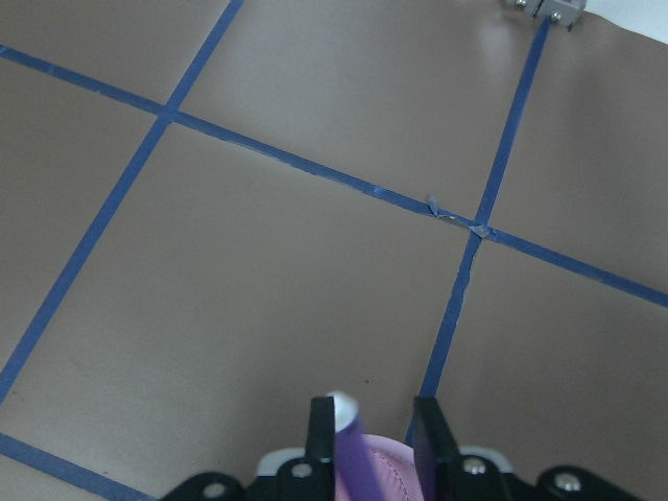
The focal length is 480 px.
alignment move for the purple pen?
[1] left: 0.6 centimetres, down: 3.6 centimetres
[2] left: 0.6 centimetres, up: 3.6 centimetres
[1]
